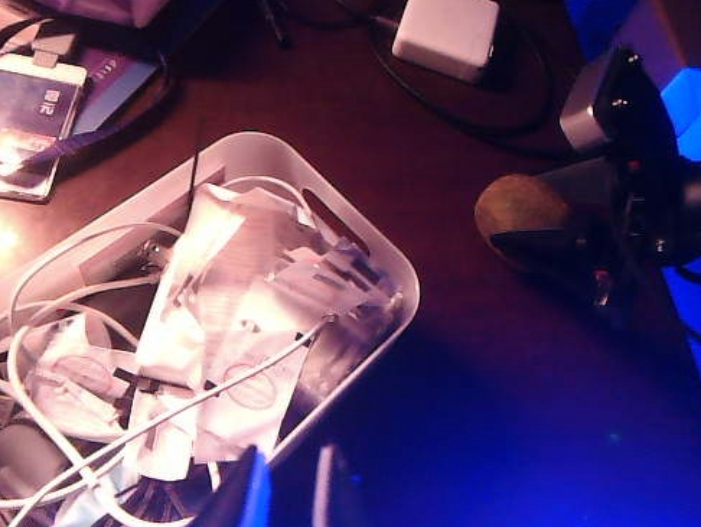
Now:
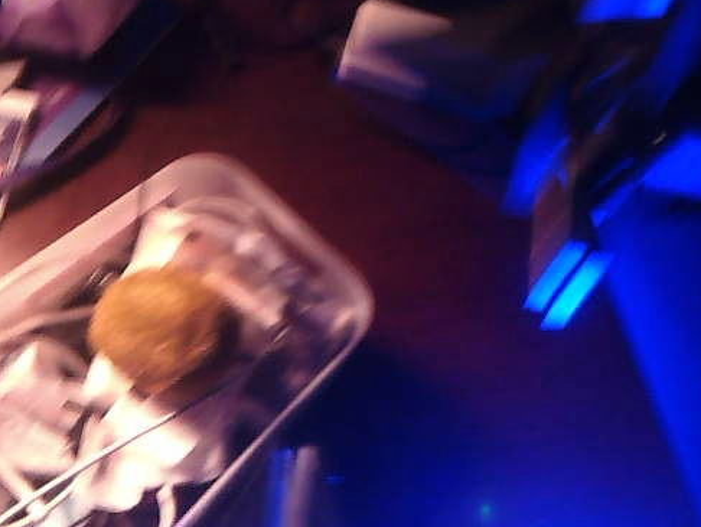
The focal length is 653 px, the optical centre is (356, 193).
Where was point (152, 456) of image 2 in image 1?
[199, 430]
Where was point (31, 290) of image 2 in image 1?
[82, 258]
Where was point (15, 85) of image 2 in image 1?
[69, 53]
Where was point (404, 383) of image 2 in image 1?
[447, 368]
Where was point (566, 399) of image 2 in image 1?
[612, 393]
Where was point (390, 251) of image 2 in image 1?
[436, 235]
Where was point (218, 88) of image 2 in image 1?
[267, 64]
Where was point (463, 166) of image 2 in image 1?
[513, 152]
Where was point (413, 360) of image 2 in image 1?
[457, 346]
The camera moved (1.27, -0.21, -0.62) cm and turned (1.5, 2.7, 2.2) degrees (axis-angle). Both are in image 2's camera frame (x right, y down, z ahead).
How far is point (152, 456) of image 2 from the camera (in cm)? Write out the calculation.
Match in image 1: (199, 430)
Lens distortion: small
Without the rotation = (199, 430) rotated by (-1.5, -2.7, -2.2) degrees = (174, 459)
Parallax in x = 174 − 152 = 22 px
Pixels from centre = 174 − 356 = -182 px
Depth = (focal length × move right − pixels from centre × move ahead) / parallax = (653 × 1.27 − (-182) × (-0.62)) / 22 = (829.31 − 112.84) / 22 = 716.47 / 22 = 32.6 cm
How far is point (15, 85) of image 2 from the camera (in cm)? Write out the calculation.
Match in image 1: (69, 53)
Lens distortion: small
Without the rotation = (69, 53) rotated by (-1.5, -2.7, -2.2) degrees = (28, 80)
Parallax in x = 28 − 15 = 13 px
Pixels from centre = 28 − 356 = -328 px
Depth = (focal length × move right − pixels from centre × move ahead) / parallax = (653 × 1.27 − (-328) × (-0.62)) / 13 = (829.31 − 203.36) / 13 = 625.95 / 13 = 48.2 cm
